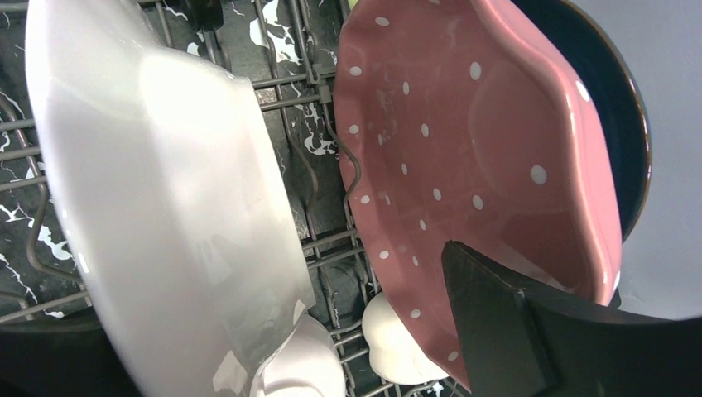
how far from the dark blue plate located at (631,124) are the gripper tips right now From the fingertips, the distance to the dark blue plate located at (631,124) comes to 0.124 metres.
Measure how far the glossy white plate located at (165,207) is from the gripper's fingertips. The gap from the gripper tips to the glossy white plate located at (165,207) is around 0.079 metres.
